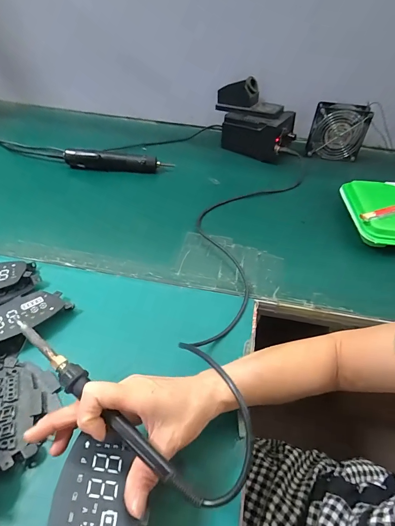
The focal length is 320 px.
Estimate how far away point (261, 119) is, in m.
0.73
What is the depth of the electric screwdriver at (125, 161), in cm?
70.8
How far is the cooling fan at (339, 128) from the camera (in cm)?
75.8
